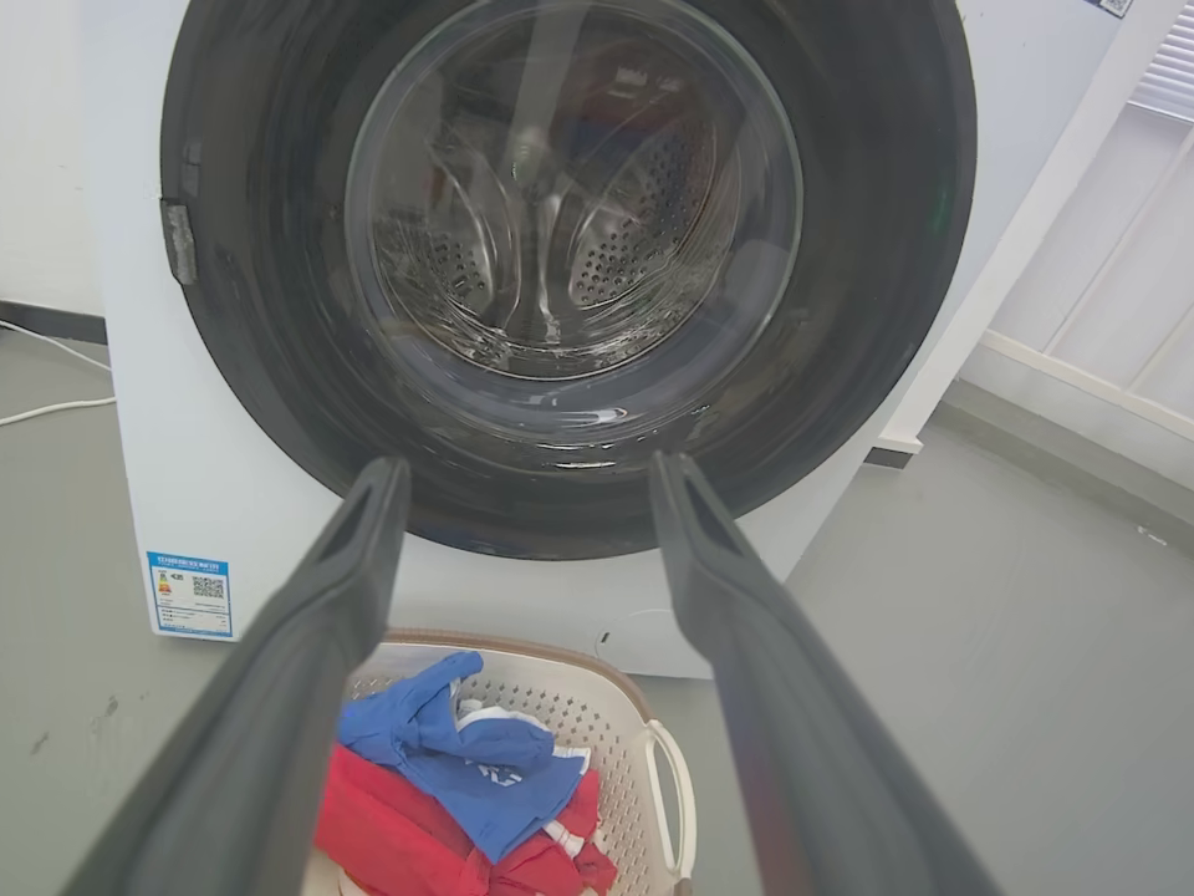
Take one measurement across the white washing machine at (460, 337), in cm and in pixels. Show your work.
True size ≈ 56.2 cm
Opposite edges: (110, 337), (924, 337)
Size in the image = 924 - 110 = 814 px
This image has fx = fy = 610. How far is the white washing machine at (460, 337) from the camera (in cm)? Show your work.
Depth = focal length · true size / size in the image = 610 · 56.2 / 814 = 42.1 cm
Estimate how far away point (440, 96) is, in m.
0.380
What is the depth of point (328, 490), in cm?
50.7
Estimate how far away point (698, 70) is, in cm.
37.1
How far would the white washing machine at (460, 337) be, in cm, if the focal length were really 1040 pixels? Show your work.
Depth = focal length · true size / size in the image = 1040 · 56.2 / 814 = 71.8 cm
